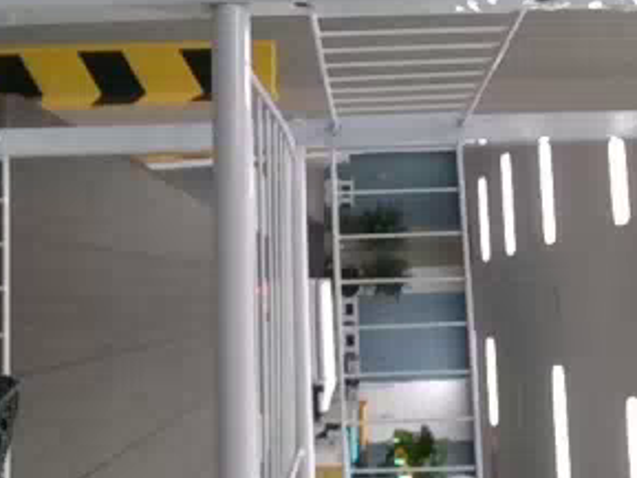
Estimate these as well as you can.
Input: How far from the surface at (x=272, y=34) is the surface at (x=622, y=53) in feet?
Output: 2.1
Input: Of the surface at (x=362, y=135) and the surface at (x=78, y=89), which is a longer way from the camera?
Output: surface at (x=78, y=89)
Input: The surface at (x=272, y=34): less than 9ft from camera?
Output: Yes
